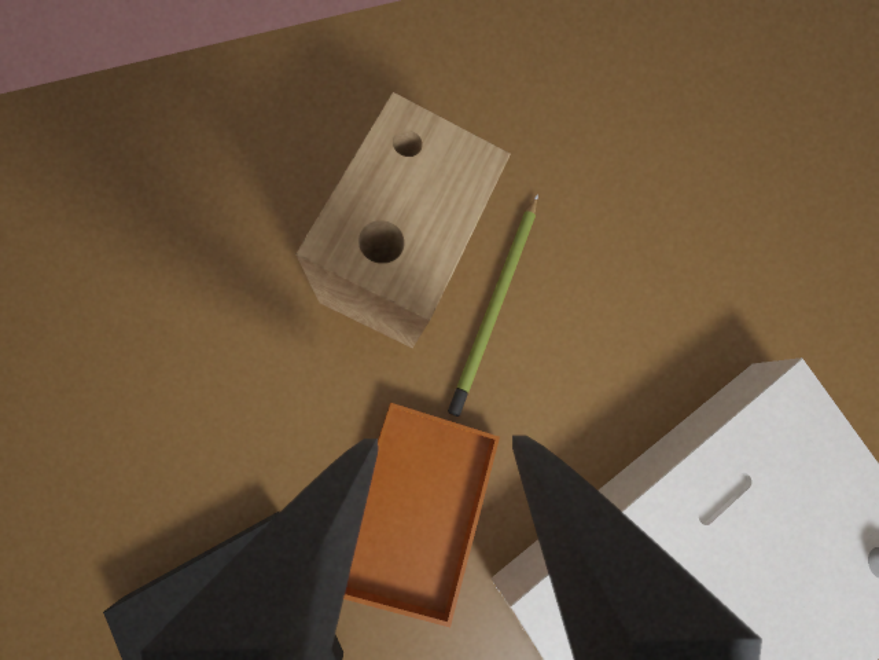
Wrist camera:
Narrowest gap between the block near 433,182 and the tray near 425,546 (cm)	3.3
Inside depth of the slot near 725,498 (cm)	0.4
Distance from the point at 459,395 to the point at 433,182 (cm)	11.3
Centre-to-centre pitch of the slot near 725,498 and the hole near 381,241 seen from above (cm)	21.1
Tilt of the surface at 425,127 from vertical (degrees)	90
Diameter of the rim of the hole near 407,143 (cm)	1.3
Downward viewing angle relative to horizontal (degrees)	76
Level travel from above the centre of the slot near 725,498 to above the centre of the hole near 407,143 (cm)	23.0
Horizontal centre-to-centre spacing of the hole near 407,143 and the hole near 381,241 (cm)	4.6
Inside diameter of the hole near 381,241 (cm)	1.8
